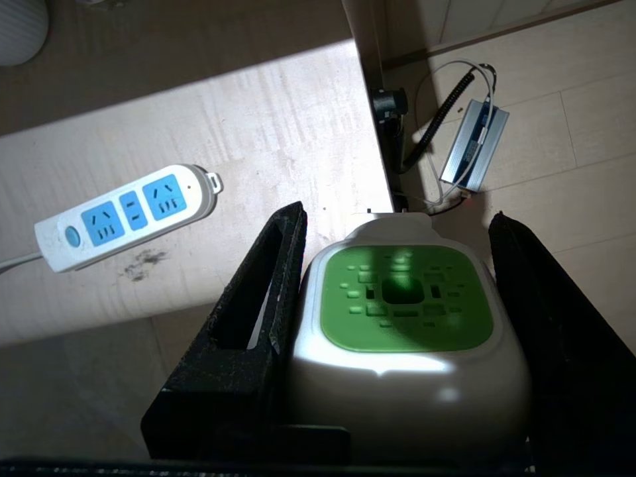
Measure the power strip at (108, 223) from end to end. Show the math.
Actual size ≈ 19.8 cm
Edge pixels: (40, 252), (218, 178)
Apparent size = √((218 - 40)² + (252 - 178)²) = 193 px
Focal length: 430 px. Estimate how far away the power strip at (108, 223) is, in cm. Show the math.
Depth = focal length × actual size / apparent size = 430 × 19.8 / 193 = 44.1 cm
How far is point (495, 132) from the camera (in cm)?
114.7
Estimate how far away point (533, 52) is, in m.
1.13
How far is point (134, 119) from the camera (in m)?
0.46
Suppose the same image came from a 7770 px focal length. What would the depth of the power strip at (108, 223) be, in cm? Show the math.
Depth = focal length × actual size / apparent size = 7770 × 19.8 / 193 = 797.1 cm
